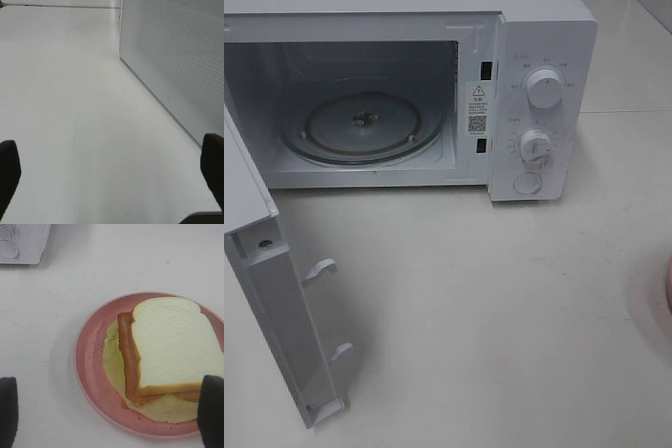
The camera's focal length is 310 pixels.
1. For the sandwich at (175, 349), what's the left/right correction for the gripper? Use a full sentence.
The lateral shift required before the jaws line up with the sandwich at (175, 349) is 8.2cm right.
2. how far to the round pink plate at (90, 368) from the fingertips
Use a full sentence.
From the end effector fingertips to the round pink plate at (90, 368) it is 27.6cm.
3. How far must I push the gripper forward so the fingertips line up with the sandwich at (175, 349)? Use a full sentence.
The fingertips would come level with the sandwich at (175, 349) after a forward move of 22.6cm.
